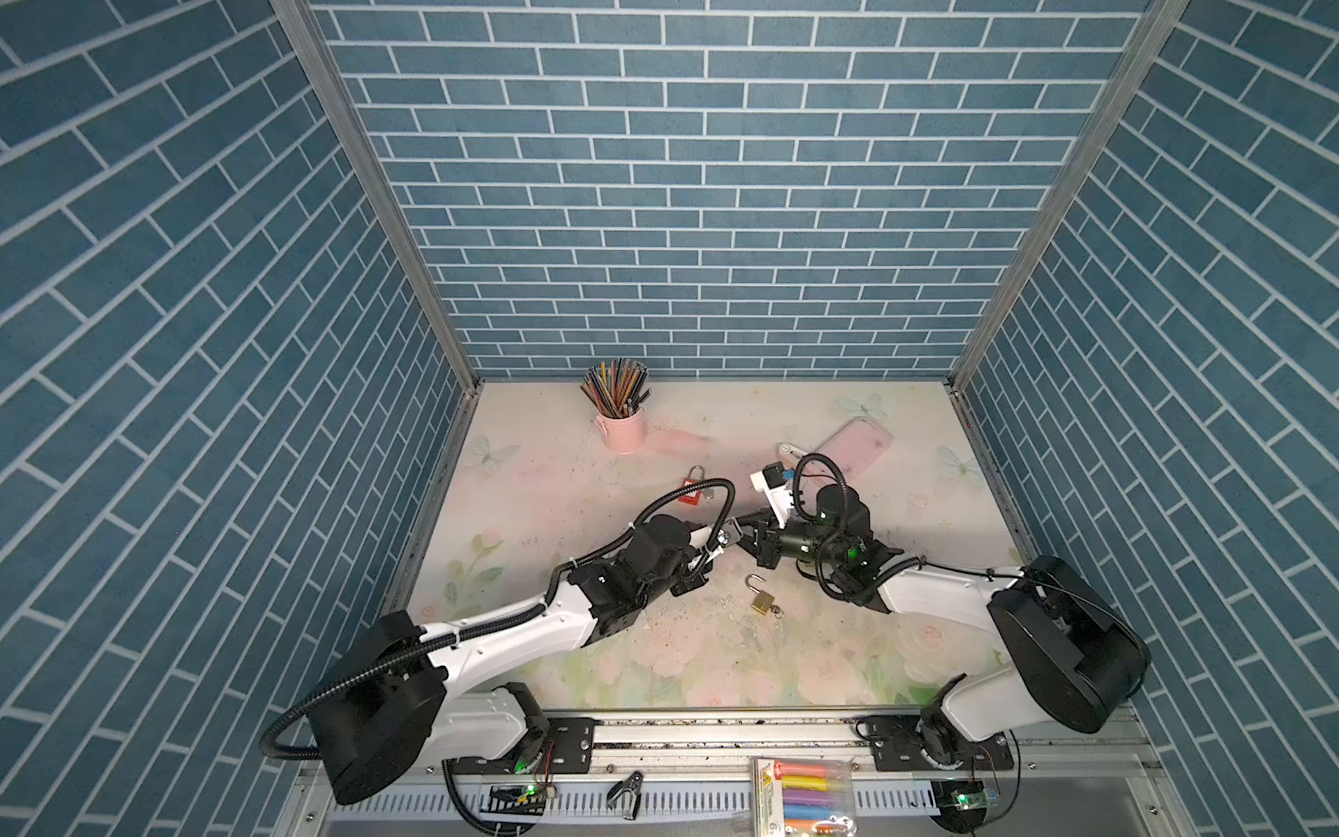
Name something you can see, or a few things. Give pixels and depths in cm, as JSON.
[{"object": "black metal clip", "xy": [632, 784], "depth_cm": 70.8}, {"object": "pink pencil cup", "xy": [626, 436], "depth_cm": 106.7}, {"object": "coloured pencils bundle", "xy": [618, 388], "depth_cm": 105.4}, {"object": "large brass padlock", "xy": [761, 602], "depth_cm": 88.2}]
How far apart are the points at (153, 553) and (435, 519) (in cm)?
48.2
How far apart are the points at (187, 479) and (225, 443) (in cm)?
5.8
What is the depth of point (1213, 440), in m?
0.658
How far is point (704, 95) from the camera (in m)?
0.798
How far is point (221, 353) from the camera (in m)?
0.608
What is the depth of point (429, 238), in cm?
99.1
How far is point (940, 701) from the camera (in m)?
0.651
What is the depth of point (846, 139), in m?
0.848
